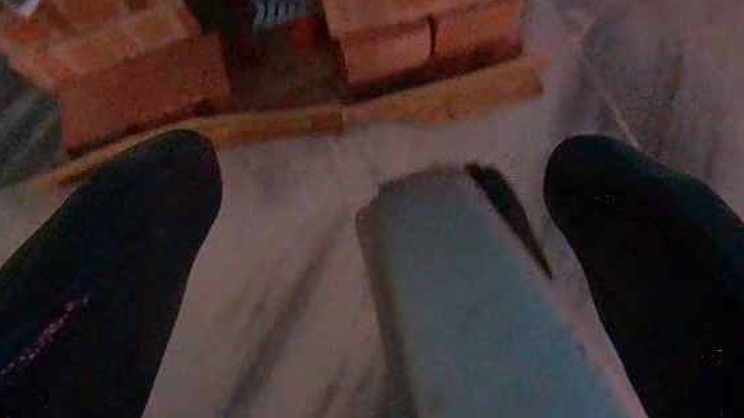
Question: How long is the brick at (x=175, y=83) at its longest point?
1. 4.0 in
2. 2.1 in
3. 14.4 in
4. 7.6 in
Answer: 4

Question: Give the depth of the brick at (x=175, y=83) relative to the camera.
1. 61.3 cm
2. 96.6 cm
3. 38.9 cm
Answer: 1

